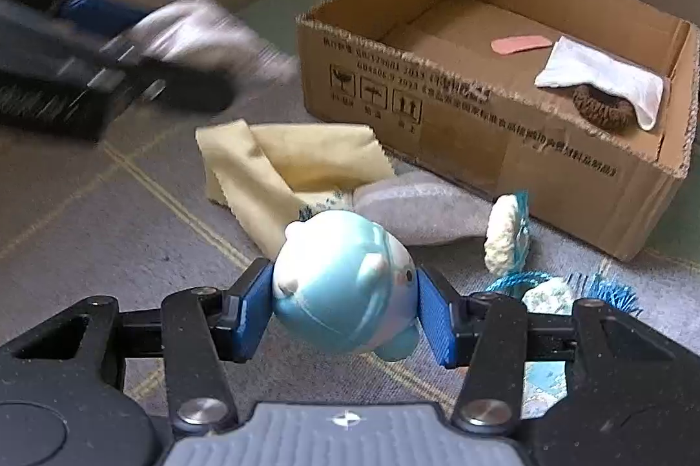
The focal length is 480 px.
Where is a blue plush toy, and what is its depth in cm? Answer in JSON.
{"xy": [346, 293], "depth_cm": 12.5}
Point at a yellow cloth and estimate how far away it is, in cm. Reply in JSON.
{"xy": [270, 170], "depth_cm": 25.8}
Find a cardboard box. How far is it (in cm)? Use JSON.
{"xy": [396, 54], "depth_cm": 26.9}
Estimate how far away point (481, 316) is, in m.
0.100
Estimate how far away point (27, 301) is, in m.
0.230
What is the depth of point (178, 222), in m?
0.279
